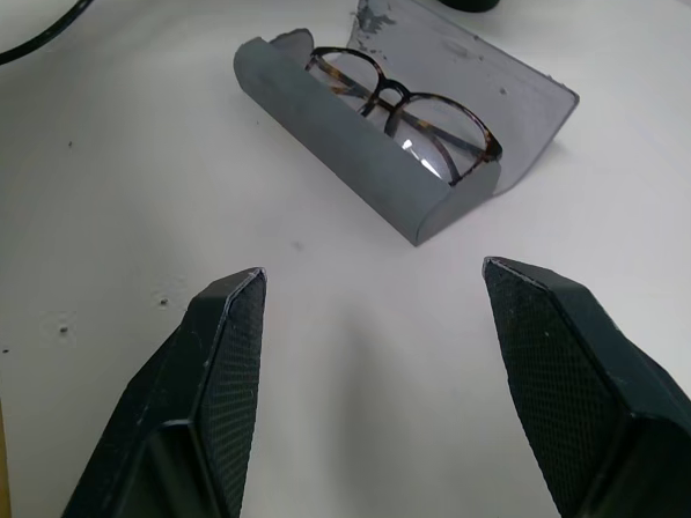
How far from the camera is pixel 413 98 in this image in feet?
0.843

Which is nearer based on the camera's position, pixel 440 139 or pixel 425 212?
pixel 425 212

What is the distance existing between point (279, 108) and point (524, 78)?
12.7cm

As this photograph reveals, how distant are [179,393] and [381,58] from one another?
26.8 cm

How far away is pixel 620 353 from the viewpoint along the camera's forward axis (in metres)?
0.064

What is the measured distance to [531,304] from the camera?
0.080 meters

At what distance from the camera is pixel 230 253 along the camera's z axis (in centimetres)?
18.7

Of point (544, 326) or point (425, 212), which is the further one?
point (425, 212)

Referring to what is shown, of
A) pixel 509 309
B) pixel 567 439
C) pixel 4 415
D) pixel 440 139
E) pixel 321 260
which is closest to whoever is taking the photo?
pixel 567 439

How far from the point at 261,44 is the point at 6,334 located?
185 millimetres

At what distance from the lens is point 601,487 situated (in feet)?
0.207

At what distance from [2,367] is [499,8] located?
0.418 m

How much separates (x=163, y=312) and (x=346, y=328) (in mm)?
68

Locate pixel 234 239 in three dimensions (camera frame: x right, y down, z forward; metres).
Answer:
(-0.047, -0.008, 0.192)

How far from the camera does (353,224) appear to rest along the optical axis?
0.678 ft

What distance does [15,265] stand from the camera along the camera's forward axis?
0.566 ft

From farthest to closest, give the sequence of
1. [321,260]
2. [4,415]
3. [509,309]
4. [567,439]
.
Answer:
[321,260] → [4,415] → [509,309] → [567,439]

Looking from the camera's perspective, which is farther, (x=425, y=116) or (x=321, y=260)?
(x=425, y=116)

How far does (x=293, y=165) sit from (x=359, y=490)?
0.492 ft

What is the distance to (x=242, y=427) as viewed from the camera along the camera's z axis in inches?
2.99

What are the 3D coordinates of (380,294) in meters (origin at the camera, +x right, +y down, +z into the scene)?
(0.014, 0.014, 0.184)

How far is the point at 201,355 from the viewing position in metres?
0.065

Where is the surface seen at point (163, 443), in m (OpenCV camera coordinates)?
(-0.023, 0.023, 0.056)
